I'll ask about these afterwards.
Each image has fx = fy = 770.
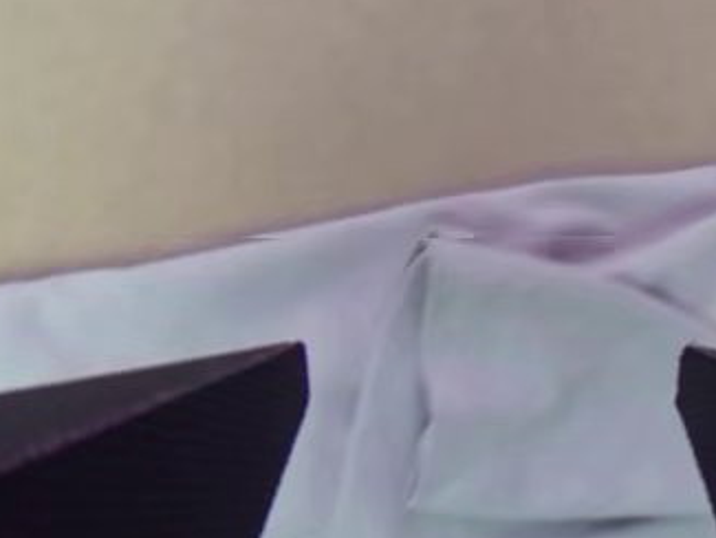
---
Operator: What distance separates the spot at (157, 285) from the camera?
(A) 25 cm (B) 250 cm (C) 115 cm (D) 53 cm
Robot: A
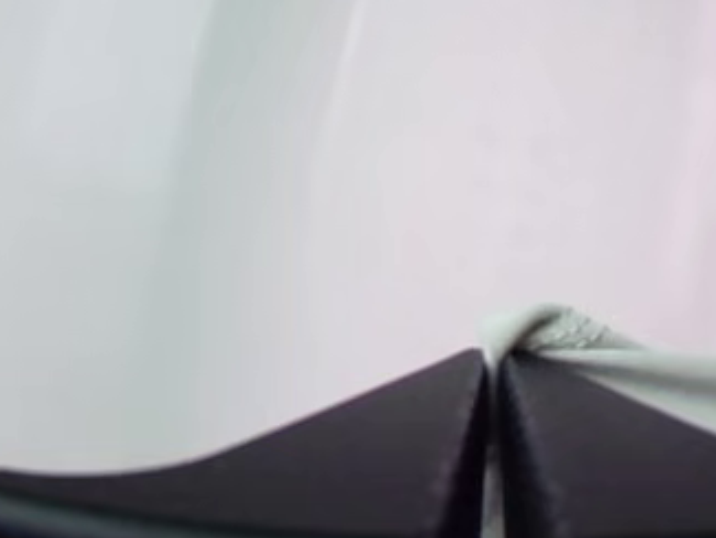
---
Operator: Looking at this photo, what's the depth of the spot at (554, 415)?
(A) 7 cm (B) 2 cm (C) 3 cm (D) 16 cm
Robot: A
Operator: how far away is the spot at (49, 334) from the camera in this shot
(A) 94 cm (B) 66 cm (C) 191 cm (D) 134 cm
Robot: B
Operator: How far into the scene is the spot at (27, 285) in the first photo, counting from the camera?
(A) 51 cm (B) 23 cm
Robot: B
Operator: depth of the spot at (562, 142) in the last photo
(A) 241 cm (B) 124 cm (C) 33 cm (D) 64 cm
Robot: D
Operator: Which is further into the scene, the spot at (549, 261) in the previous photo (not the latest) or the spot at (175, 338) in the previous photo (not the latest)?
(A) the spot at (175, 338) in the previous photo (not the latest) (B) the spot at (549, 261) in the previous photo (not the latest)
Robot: B
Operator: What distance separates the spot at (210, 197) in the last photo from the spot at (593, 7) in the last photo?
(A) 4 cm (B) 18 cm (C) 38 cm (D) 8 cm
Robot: C
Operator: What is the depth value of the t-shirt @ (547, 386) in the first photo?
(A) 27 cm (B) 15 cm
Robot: A
